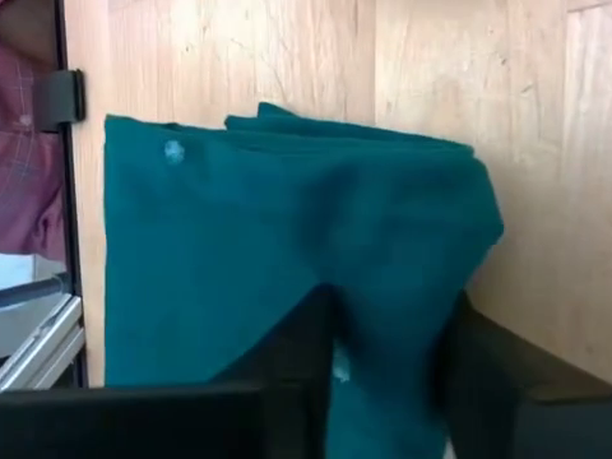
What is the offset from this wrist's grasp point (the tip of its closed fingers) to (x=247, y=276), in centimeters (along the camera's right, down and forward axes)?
(-3.7, -0.6, 1.6)

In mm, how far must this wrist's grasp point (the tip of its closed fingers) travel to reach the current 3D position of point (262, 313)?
36

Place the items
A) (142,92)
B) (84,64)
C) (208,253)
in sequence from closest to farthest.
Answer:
(208,253), (142,92), (84,64)

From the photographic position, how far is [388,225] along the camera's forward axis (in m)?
0.092

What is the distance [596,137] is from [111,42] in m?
0.207

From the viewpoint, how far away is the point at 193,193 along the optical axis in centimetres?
13.3

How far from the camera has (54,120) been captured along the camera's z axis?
0.230m

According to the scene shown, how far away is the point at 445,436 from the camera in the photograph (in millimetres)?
93

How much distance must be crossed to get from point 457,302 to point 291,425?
0.055 meters

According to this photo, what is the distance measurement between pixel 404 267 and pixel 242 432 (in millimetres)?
62

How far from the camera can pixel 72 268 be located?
244 millimetres

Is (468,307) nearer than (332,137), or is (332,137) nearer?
(468,307)

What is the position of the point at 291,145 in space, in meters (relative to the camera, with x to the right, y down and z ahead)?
(-0.004, -0.023, 0.113)

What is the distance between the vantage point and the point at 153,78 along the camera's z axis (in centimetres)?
18.3

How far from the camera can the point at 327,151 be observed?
0.103 metres

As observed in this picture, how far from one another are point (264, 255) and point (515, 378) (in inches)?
2.92

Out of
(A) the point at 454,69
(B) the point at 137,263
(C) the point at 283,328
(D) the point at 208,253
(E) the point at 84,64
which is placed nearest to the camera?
(C) the point at 283,328

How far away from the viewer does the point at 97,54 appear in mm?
213

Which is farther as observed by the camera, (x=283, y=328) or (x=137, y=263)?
(x=137, y=263)

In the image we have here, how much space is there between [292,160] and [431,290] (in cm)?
4.6

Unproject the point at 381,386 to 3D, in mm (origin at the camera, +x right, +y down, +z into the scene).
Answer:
(18, 37, 95)

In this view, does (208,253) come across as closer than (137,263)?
Yes

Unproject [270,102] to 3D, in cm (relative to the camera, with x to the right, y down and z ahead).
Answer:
(-1.1, -4.2, 13.9)

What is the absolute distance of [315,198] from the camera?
100 mm

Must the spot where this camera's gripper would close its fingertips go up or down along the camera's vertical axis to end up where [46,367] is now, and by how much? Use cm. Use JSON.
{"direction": "down", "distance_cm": 5.3}

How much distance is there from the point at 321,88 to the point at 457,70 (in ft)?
0.139

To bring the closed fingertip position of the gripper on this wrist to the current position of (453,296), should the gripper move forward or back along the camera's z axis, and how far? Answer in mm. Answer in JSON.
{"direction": "back", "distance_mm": 19}
